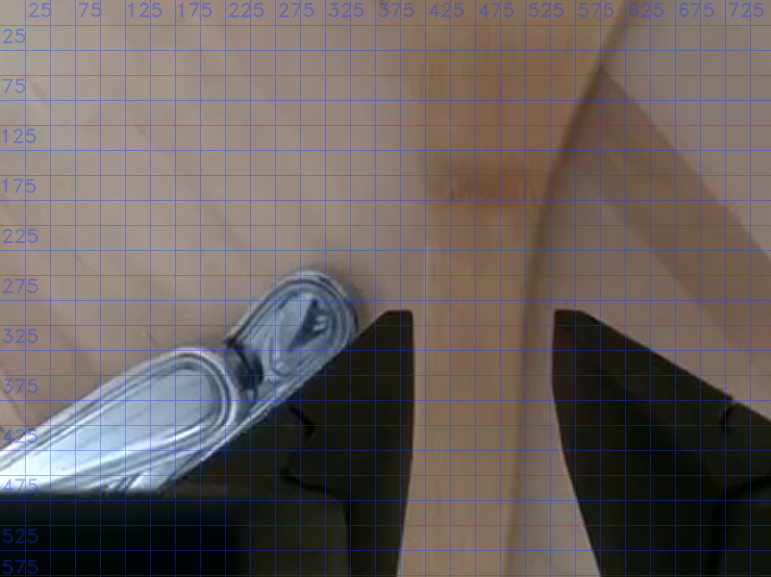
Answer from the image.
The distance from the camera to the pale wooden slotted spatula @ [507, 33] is 0.125 m.
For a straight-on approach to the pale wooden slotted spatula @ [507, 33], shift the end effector 0.005 m right and 0.043 m up.
